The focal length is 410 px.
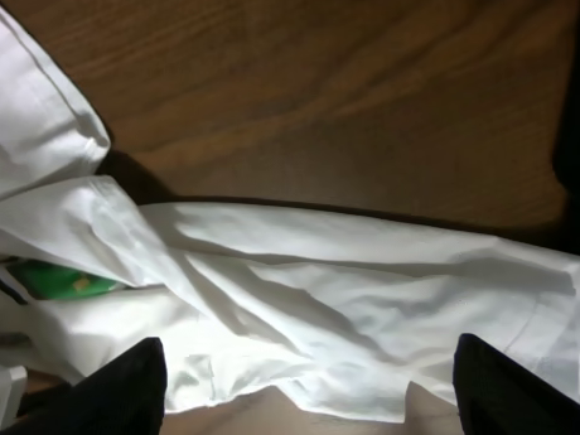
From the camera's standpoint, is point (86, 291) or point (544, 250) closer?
point (544, 250)

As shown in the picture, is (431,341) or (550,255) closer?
(550,255)

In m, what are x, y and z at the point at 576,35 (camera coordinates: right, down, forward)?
(0.166, -0.105, 0.228)

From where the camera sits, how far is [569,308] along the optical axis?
0.824 feet

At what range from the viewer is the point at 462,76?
242mm

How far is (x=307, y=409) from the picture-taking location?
310 millimetres

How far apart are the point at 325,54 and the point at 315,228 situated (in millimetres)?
111

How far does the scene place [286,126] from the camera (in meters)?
0.264

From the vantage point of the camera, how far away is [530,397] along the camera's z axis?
6.3cm

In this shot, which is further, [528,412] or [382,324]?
[382,324]

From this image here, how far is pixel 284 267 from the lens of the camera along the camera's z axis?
28.7cm

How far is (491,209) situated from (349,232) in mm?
92

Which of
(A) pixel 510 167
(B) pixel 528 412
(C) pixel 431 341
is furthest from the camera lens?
(C) pixel 431 341

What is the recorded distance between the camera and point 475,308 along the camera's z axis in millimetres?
267

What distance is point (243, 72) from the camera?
0.260 metres

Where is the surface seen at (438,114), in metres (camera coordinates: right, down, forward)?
(0.092, -0.064, 0.249)

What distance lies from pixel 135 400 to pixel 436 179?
225 millimetres

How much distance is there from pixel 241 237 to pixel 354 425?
0.171m

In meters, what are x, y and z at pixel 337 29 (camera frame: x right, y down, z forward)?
(0.029, -0.113, 0.246)

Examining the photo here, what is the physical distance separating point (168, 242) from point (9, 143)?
0.432 feet

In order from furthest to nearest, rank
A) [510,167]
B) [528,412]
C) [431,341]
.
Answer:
[431,341]
[510,167]
[528,412]

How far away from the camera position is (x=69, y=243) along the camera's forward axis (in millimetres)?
276

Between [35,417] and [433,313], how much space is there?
26.0 cm
